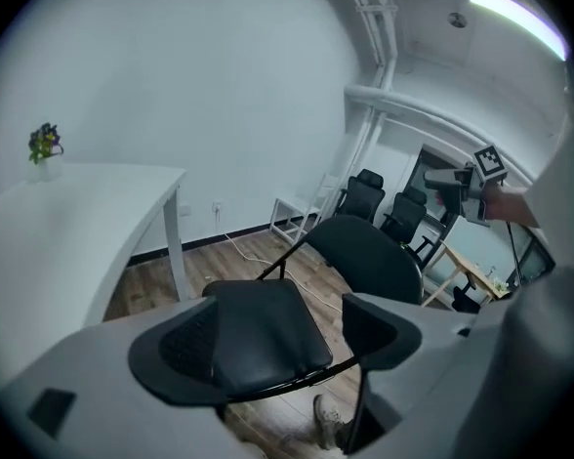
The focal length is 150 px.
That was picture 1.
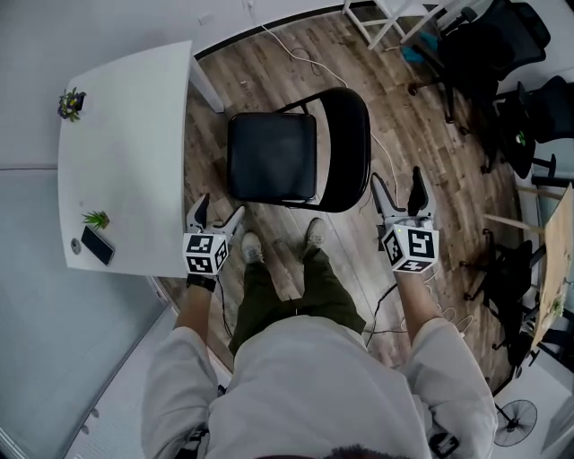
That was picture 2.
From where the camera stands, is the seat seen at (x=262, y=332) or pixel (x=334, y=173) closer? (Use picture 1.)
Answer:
the seat seen at (x=262, y=332)
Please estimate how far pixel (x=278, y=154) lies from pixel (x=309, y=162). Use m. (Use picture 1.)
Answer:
0.57 m
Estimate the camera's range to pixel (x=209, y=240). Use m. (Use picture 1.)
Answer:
1.19 m
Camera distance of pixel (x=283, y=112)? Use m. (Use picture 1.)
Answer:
1.06 m
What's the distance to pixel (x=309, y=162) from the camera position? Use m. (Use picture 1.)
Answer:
1.73 m
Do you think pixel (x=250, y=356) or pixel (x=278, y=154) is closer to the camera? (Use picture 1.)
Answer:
pixel (x=250, y=356)
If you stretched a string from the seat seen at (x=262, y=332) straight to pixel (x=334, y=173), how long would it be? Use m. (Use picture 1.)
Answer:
2.52 m
